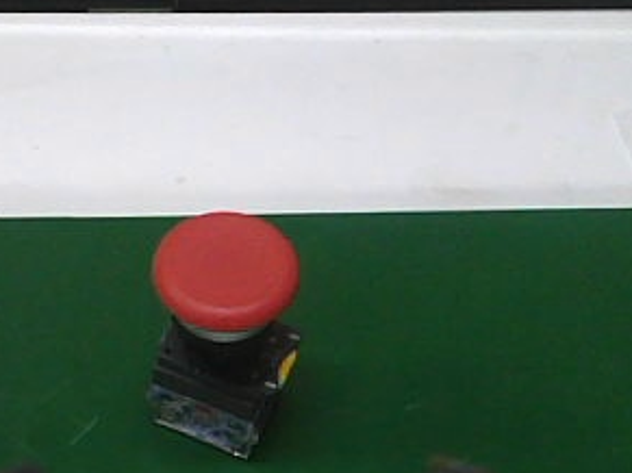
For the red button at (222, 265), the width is 3.7 centimeters.
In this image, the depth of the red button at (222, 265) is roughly 27.6 centimeters.
